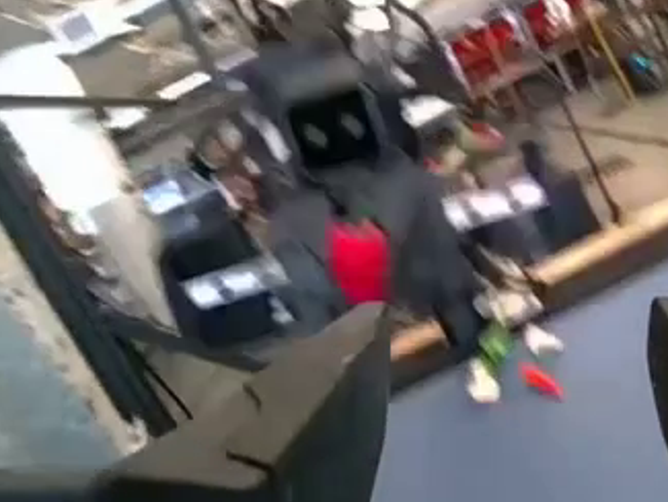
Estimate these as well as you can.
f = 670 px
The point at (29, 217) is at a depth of 0.75 metres.
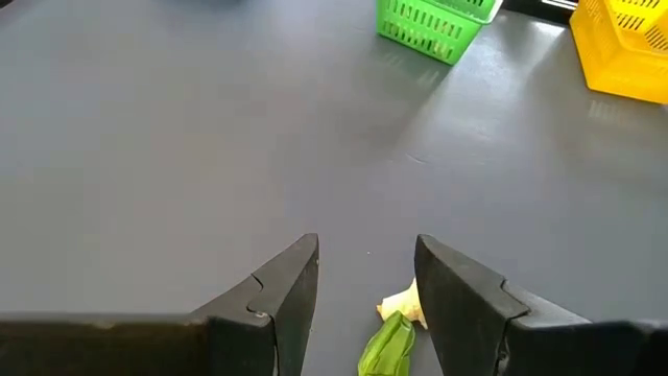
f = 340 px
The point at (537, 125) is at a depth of 0.30 metres.
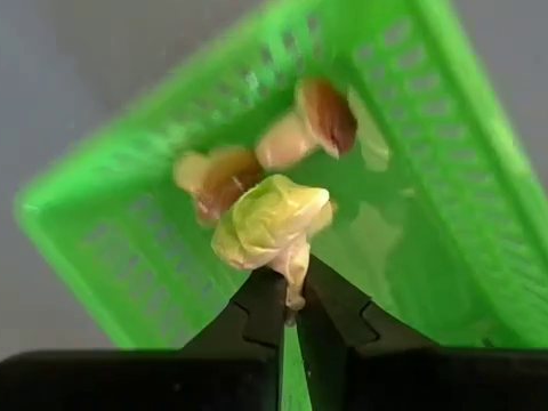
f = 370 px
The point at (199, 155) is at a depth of 0.13 metres.
